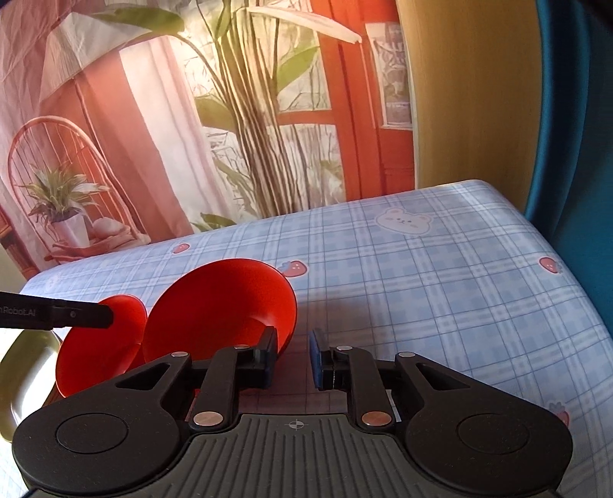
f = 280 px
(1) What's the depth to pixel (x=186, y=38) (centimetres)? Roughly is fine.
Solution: I'd say 29 centimetres.
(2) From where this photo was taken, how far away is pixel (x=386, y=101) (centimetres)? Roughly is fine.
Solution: The depth is 33 centimetres.
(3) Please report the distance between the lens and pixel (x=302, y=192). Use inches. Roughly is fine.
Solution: I'd estimate 18 inches.
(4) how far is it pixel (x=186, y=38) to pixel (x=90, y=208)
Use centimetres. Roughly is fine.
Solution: Approximately 41 centimetres.
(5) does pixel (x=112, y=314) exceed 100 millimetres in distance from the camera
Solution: yes
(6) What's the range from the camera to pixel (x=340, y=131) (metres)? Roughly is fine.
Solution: Somewhere near 0.36 metres.
